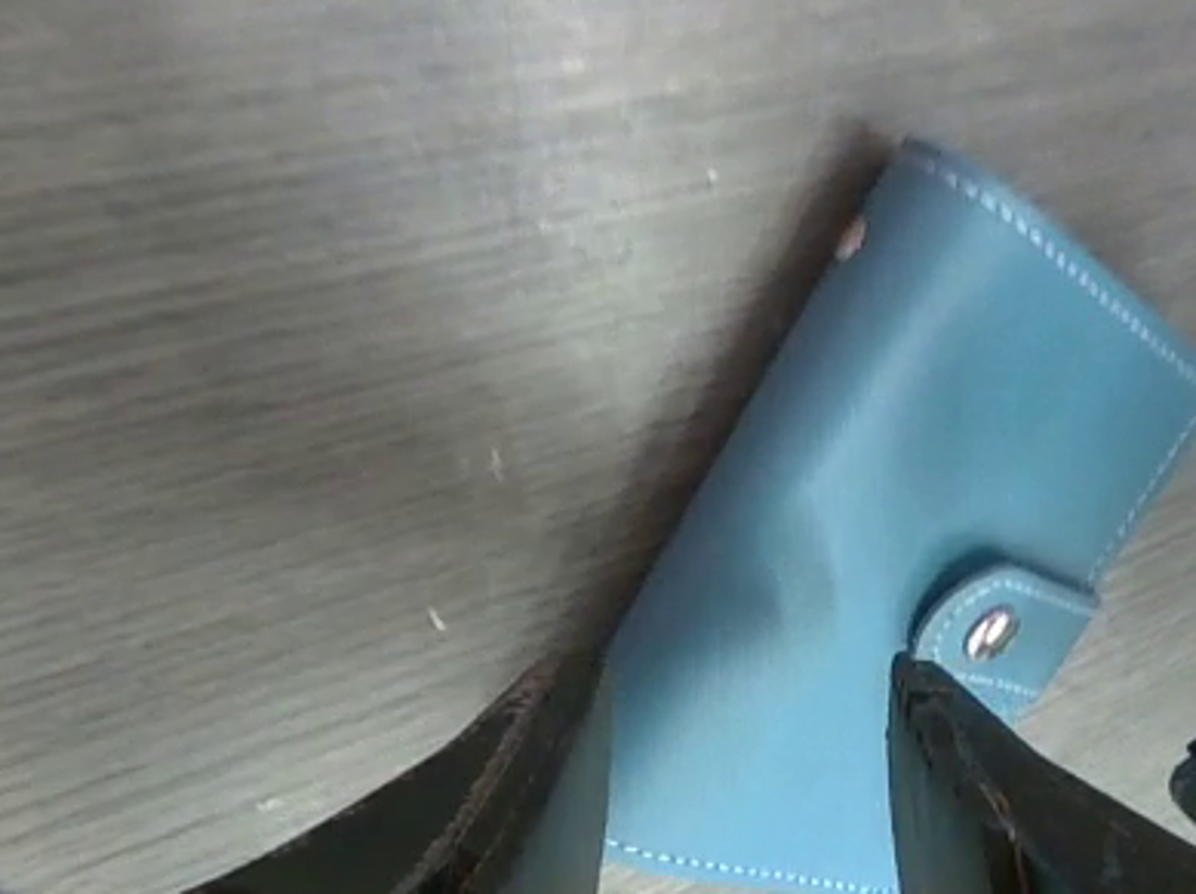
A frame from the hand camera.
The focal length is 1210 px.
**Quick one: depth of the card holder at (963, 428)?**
16.4 cm, roughly.

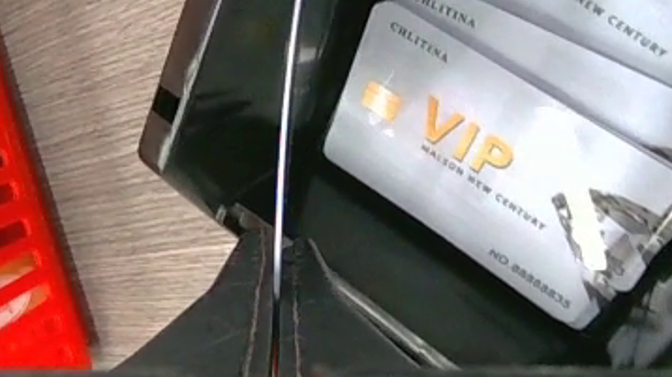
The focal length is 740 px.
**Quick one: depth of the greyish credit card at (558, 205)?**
18.3 cm, roughly.

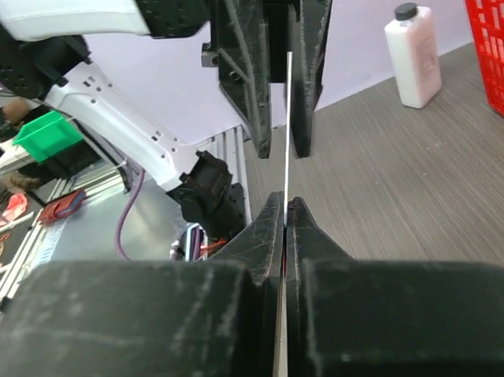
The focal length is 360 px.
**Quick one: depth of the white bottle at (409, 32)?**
55.6 cm, roughly.

